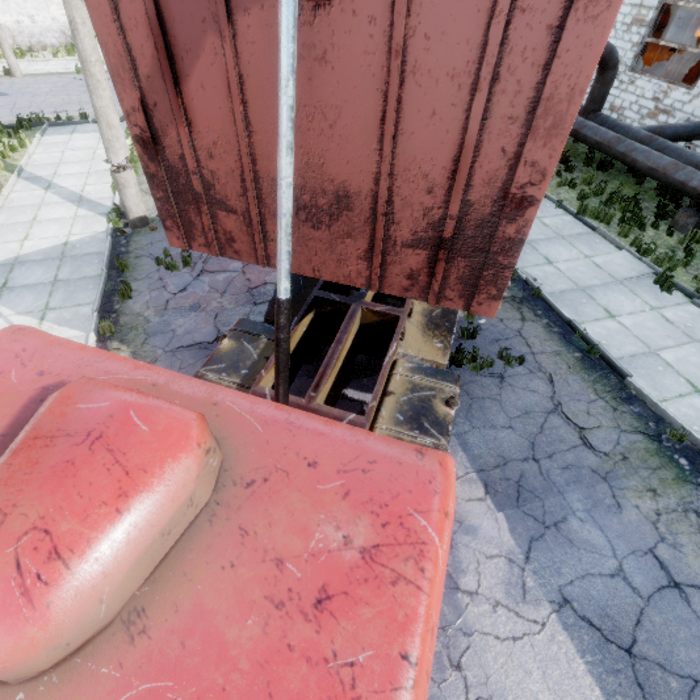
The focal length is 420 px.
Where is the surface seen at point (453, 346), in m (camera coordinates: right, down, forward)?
(1.90, -0.07, 7.95)

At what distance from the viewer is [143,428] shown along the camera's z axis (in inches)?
62.5

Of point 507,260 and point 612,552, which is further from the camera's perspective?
point 612,552

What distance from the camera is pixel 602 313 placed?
350 inches

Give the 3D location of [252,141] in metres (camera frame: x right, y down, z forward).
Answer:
(-0.71, -1.51, 3.00)

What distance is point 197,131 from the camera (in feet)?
10.1

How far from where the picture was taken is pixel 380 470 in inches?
72.9

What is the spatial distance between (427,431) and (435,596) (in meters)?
3.24

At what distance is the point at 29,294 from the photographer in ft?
27.4

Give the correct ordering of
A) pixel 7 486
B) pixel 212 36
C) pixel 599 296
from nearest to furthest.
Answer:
pixel 7 486 → pixel 212 36 → pixel 599 296

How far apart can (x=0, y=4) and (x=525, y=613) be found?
118 feet

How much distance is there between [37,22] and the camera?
2367cm

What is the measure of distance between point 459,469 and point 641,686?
277 centimetres

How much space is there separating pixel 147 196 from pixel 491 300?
11.5 metres

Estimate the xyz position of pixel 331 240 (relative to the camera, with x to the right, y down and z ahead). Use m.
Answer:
(-0.16, -0.89, 3.44)

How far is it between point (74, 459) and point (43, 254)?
34.1 feet

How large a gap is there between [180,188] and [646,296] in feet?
31.9

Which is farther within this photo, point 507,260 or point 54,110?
point 54,110

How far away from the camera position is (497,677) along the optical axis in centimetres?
444

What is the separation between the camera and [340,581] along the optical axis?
1504mm

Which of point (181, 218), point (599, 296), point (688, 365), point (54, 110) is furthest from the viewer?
point (54, 110)

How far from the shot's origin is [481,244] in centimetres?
307

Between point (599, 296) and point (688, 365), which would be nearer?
point (688, 365)
